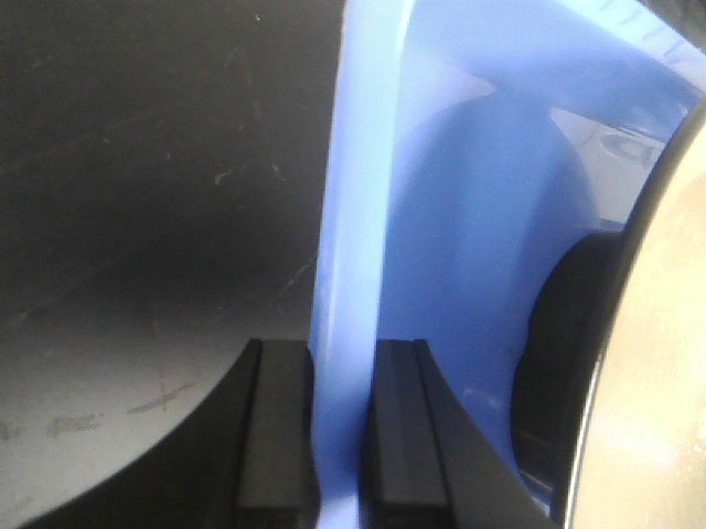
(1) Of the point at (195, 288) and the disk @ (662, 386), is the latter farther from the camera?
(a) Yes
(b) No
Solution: (b) No
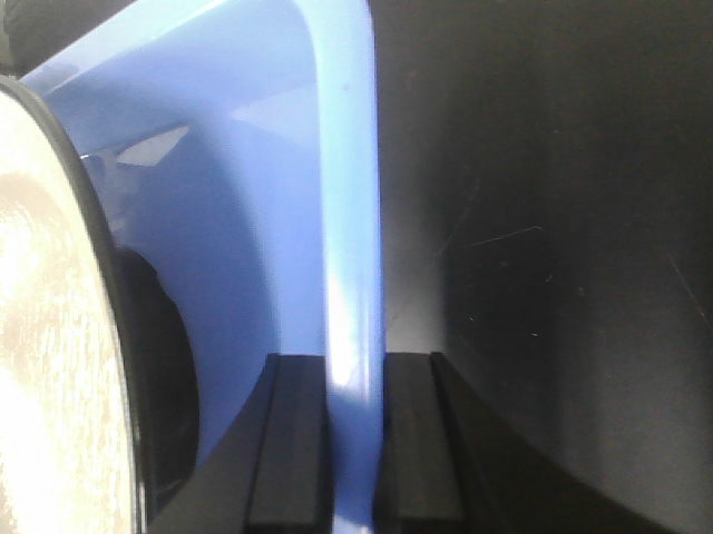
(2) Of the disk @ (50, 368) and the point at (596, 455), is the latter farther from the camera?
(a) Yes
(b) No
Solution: (a) Yes
